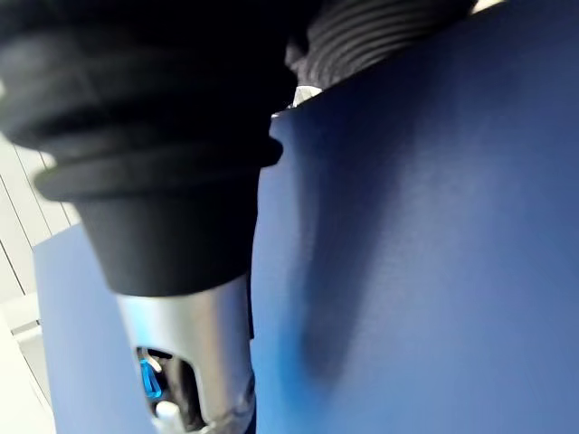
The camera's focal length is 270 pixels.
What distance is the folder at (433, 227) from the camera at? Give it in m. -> I'd say 0.119 meters.
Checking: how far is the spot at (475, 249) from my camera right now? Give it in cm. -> Somewhere near 11.2 centimeters.
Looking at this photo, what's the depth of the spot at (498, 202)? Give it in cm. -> The spot at (498, 202) sits about 10.5 centimeters away.
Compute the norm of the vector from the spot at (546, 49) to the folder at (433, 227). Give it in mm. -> Roughly 72 millimeters in a straight line.
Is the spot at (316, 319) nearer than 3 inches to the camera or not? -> no
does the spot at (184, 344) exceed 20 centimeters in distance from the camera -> no
